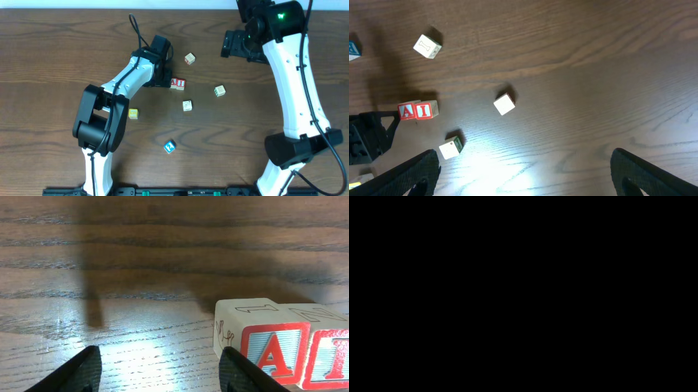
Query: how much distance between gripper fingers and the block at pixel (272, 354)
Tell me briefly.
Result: The gap is 4.8 centimetres.
